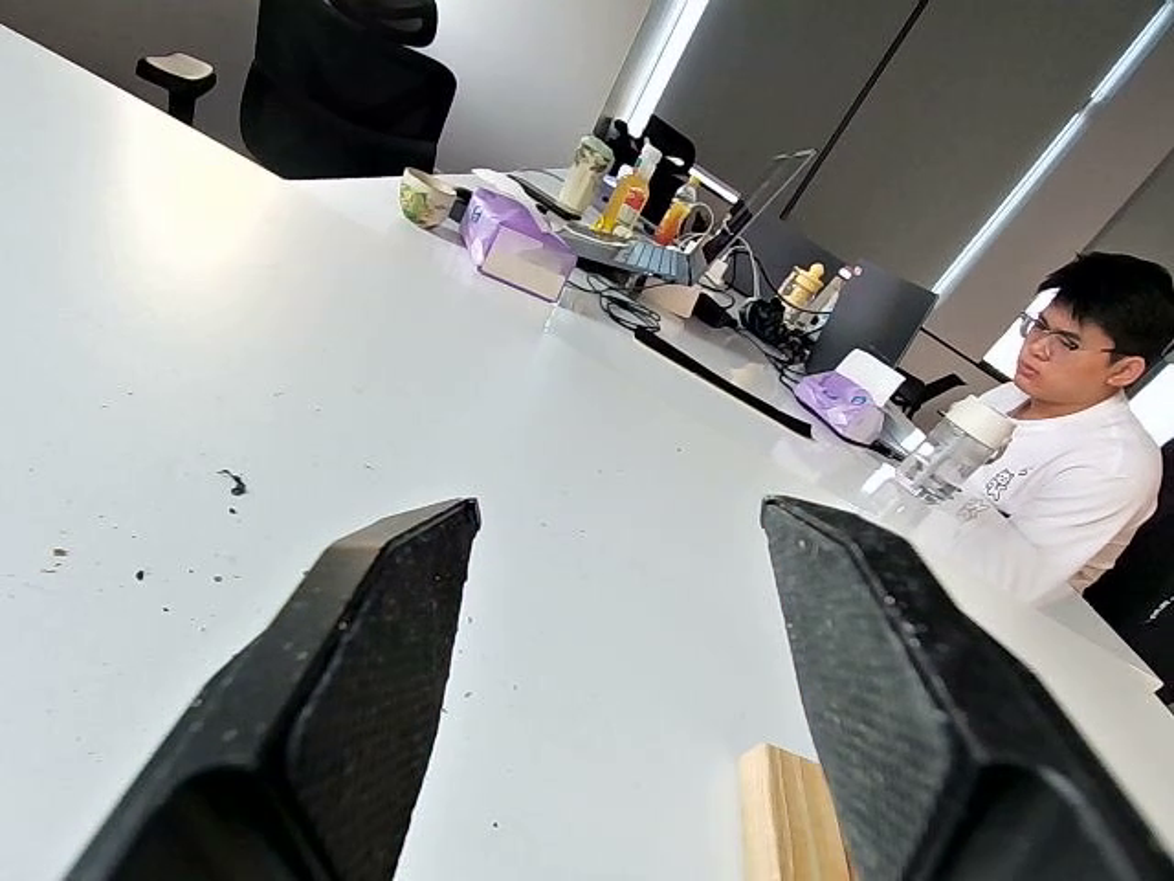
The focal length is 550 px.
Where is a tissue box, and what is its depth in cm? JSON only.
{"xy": [510, 243], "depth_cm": 56.9}
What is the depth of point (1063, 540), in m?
0.97
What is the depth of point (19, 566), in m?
0.16
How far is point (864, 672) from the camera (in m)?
0.07
